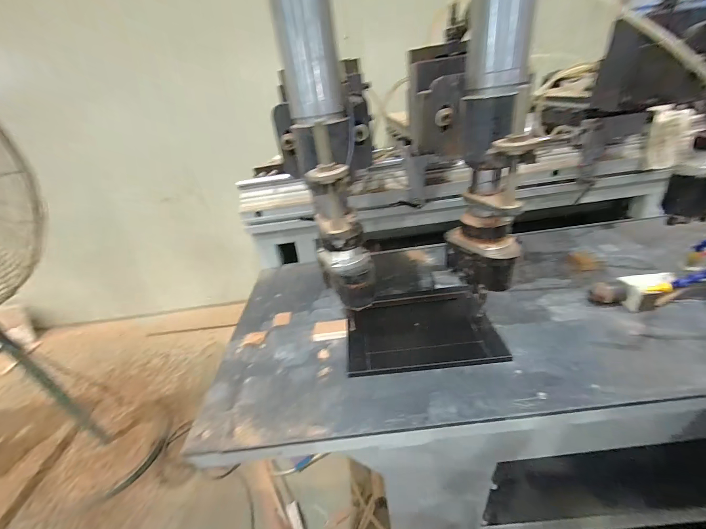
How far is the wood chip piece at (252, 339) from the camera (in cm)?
65.8
